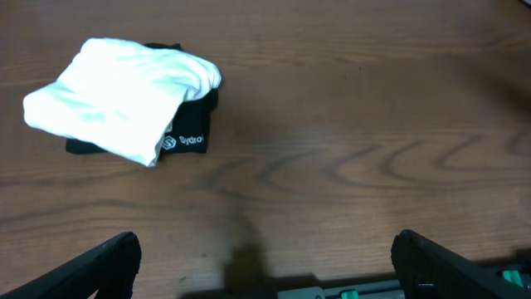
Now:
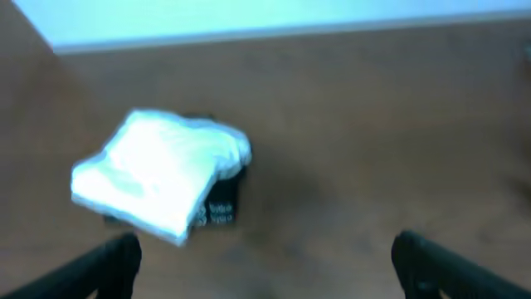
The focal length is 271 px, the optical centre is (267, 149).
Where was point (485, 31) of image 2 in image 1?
out of view
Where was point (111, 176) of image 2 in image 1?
[68, 104]
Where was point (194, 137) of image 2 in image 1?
[158, 63]
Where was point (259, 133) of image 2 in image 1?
[228, 62]
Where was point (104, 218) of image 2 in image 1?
[67, 151]
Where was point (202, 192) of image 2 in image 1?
[169, 117]
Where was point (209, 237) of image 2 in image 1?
[180, 166]
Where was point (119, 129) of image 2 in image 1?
[74, 58]
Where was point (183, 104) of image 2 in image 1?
[145, 31]
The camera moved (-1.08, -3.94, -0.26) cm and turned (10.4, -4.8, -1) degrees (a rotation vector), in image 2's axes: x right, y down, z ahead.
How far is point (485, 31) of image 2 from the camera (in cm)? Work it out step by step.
In image 1: out of view, so can't triangulate
Depth by eye ≈ 69.4 cm
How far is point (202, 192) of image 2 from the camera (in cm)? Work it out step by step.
In image 1: (169, 117)
Lens distortion: small
Corrected for the turn = (169, 117) rotated by (-10.4, 4.8, 1) degrees = (195, 165)
Shift in y = 165 − 192 = -27 px
Pixels from centre = 165 − 149 = 16 px
Depth = (focal length × move down − pixels from centre × move ahead) / shift = (271 × (-3.94) − 16 × (-0.26)) / (-27) = (-1067.74 − (-4.16)) / (-27) = -1063.58 / (-27) = 39.4 cm
